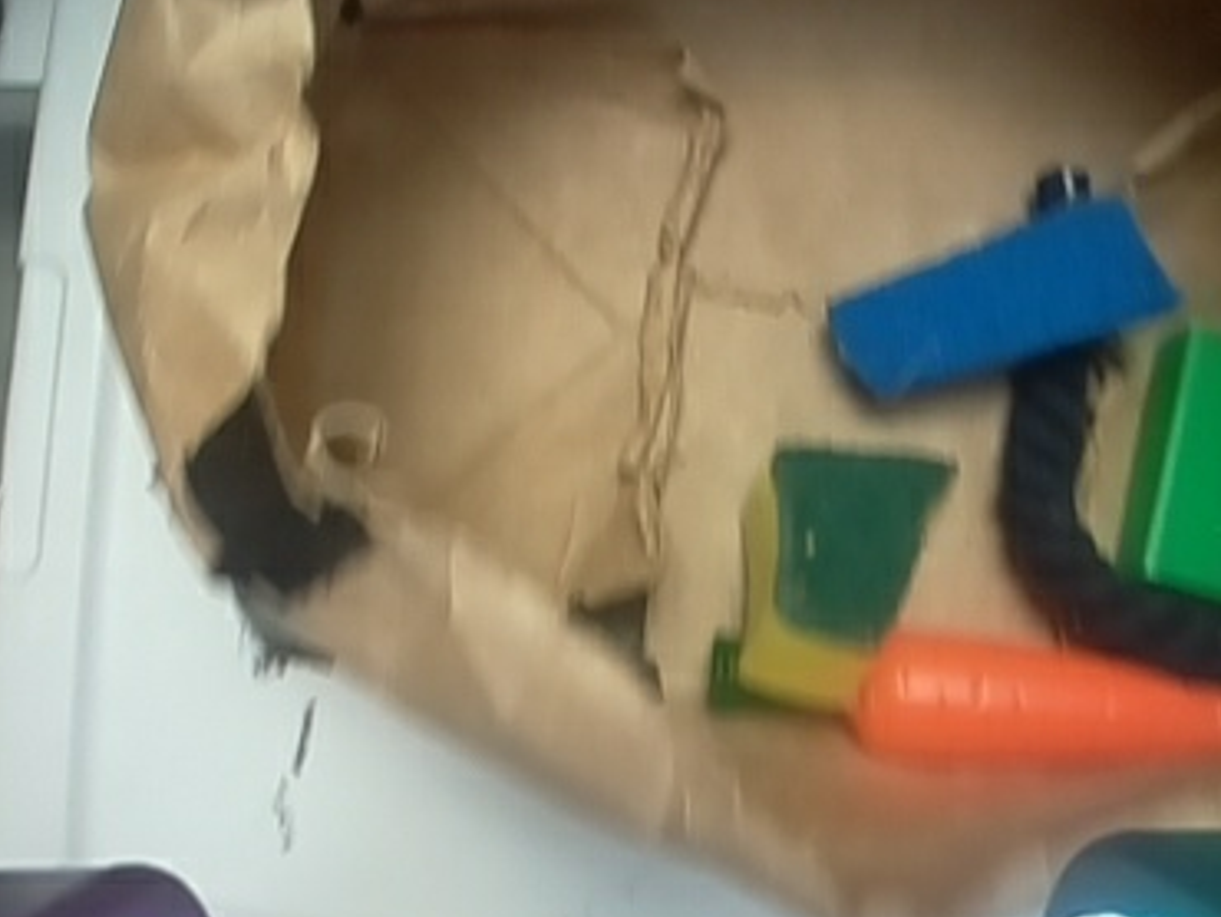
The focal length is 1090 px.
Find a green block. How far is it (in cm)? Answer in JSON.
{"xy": [1209, 473], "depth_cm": 24.4}
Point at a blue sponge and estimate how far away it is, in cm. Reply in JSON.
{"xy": [1067, 278], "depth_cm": 23.4}
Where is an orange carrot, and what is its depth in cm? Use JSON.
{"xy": [945, 697], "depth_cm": 23.8}
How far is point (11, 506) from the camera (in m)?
0.28
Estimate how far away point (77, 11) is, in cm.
28.8
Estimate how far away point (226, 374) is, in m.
0.15
